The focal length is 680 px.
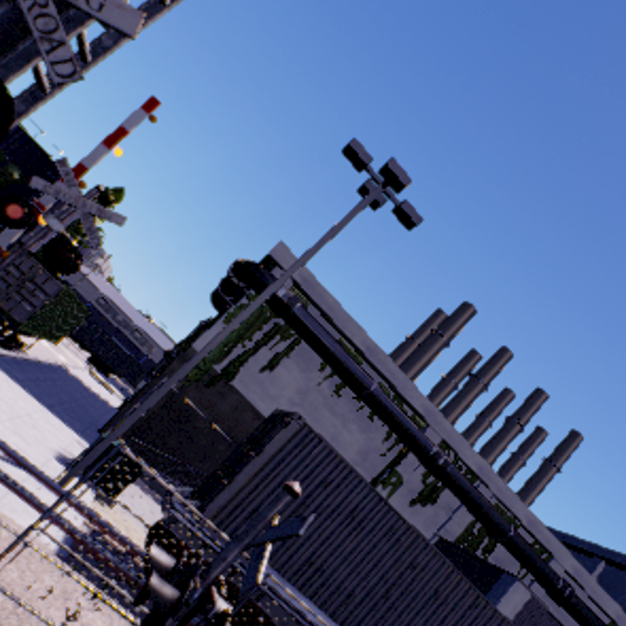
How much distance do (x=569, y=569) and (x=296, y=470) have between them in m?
25.5

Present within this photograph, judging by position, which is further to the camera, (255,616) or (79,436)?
(79,436)

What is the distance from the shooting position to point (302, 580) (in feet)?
41.3

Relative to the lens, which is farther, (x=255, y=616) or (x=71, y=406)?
(x=71, y=406)

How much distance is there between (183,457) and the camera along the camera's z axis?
29682 millimetres

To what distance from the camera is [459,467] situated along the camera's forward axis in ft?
104

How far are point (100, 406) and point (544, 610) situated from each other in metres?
27.0

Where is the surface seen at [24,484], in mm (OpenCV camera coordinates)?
(-4920, 3143, 12884)

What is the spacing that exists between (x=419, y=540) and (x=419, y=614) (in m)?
1.53

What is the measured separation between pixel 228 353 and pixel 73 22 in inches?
936

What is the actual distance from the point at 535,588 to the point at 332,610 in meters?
23.7

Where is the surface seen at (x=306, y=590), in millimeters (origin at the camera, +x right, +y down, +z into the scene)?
(-118, 5325, 12568)

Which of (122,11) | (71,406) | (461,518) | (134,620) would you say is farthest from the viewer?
(461,518)

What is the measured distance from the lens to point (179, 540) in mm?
12381

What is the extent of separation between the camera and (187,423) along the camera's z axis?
29.9 meters

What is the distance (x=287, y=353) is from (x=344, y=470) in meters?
18.1

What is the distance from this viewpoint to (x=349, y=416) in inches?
1233

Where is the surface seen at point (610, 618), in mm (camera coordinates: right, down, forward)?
(15997, 16610, 32609)

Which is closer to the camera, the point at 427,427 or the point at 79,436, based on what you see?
the point at 79,436

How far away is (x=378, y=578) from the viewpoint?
1289 cm

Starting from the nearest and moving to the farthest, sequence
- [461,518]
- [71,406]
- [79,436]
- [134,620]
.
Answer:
1. [134,620]
2. [79,436]
3. [71,406]
4. [461,518]

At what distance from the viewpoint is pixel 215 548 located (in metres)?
12.1

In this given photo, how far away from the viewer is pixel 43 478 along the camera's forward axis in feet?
46.0
